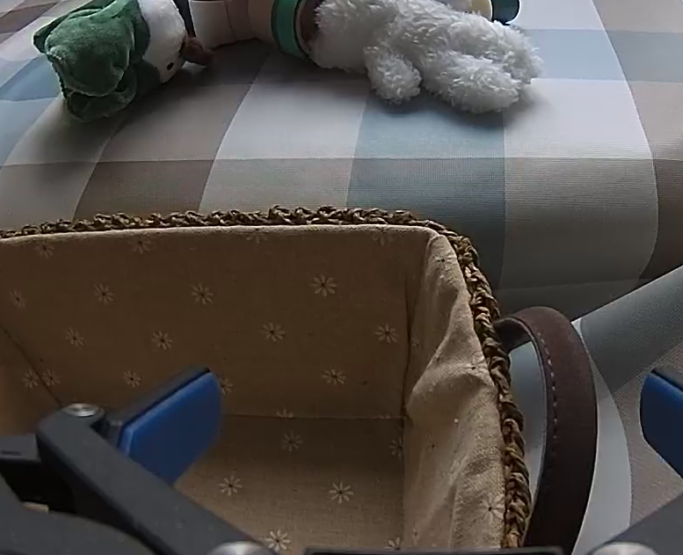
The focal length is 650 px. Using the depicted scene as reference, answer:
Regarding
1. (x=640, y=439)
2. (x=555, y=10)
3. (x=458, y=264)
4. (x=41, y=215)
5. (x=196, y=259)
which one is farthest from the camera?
(x=555, y=10)

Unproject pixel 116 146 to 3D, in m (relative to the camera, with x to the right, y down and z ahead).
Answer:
(-0.110, -0.060, 0.300)

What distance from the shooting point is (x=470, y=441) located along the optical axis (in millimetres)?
178

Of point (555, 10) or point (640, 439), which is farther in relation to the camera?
point (555, 10)

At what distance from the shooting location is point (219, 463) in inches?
10.69

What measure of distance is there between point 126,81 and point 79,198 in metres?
0.065

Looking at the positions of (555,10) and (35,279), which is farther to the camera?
(555,10)

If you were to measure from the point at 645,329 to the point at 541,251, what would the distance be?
0.058m

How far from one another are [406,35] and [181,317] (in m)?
0.159

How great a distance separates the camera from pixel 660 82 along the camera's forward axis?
284 mm

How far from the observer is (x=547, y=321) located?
0.163m

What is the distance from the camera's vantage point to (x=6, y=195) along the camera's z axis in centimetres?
29.4

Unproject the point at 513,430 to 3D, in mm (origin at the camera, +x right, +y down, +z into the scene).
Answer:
(46, 42, 171)

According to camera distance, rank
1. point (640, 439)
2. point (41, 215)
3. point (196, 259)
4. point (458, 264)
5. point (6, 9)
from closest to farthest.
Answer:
1. point (640, 439)
2. point (458, 264)
3. point (196, 259)
4. point (41, 215)
5. point (6, 9)

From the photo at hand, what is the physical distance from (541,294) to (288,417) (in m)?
0.121

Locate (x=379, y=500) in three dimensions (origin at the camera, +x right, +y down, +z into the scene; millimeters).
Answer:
(13, 89, 250)

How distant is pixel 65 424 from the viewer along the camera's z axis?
8.8 cm

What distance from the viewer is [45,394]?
0.294 metres

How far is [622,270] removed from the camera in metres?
0.243

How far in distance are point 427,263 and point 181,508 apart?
16.6 centimetres

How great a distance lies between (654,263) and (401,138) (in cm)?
11.8

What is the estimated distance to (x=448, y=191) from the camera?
255 mm

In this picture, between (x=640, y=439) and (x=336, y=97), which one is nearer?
(x=640, y=439)
